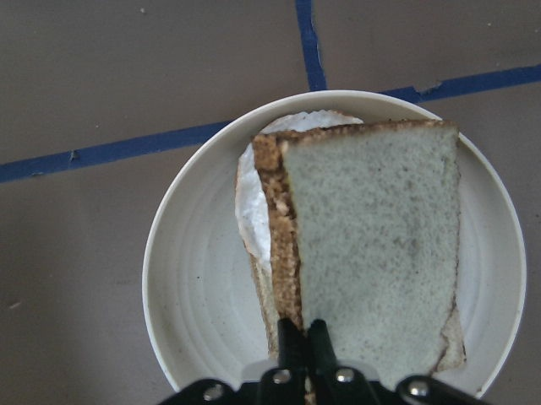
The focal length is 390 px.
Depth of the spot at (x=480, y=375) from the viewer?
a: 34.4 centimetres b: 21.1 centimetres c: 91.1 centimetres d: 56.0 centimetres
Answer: b: 21.1 centimetres
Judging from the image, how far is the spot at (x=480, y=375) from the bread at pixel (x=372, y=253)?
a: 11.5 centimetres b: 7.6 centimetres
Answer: a: 11.5 centimetres
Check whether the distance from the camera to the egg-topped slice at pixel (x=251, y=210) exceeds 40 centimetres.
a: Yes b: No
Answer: b: No
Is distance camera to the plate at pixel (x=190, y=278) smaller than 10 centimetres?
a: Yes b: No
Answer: b: No
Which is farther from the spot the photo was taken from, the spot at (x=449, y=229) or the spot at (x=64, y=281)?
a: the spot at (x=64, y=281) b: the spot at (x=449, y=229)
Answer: a: the spot at (x=64, y=281)
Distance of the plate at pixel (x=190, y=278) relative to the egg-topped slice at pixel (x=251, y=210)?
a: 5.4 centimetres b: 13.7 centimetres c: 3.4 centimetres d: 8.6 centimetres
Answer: a: 5.4 centimetres
